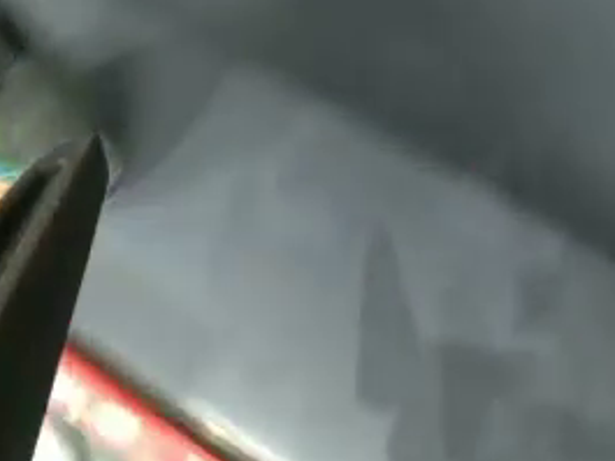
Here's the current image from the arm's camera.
point (x=291, y=174) distance to camera: 0.349 meters
camera depth of point (x=128, y=404): 0.316 meters
depth to point (x=400, y=214): 0.337 meters
